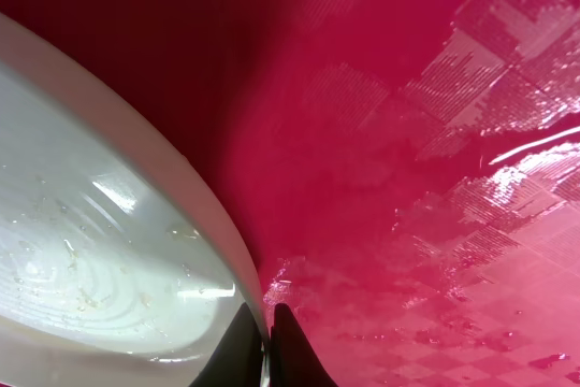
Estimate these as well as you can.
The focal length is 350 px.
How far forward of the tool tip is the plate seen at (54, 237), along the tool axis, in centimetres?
1.6 centimetres
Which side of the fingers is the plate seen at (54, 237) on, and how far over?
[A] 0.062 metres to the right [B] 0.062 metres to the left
B
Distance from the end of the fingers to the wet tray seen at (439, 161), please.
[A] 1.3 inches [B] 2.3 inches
B
